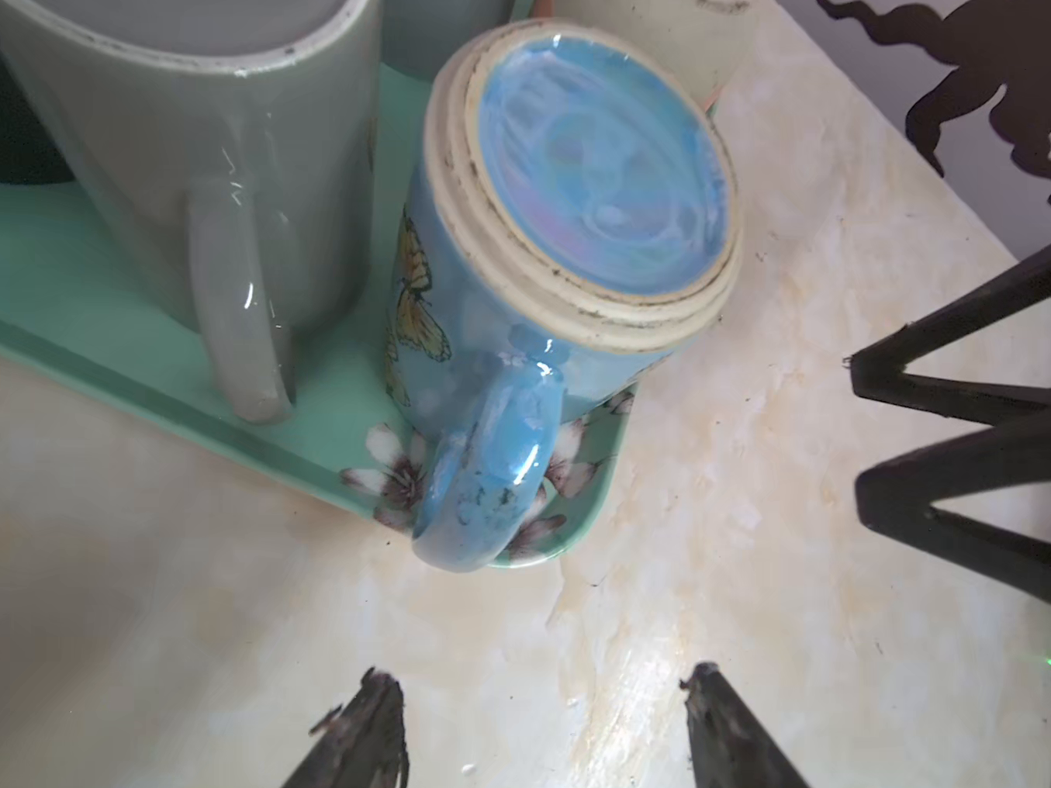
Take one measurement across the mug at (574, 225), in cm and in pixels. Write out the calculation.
Actual size ≈ 12.1 cm
Edges: (500, 552), (617, 39)
Apparent size = √((617 − 500)² + (552 − 39)²) = 526 px
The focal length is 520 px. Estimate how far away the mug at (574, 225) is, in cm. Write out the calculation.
Distance from the camera = focal length × actual size ÷ apparent size = 520 × 12.1 ÷ 526 = 12.0 cm
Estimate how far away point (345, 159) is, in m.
0.14
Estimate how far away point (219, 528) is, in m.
0.17
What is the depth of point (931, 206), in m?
0.39
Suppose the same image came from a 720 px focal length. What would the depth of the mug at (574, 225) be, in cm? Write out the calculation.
Distance from the camera = focal length × actual size ÷ apparent size = 720 × 12.1 ÷ 526 = 16.6 cm
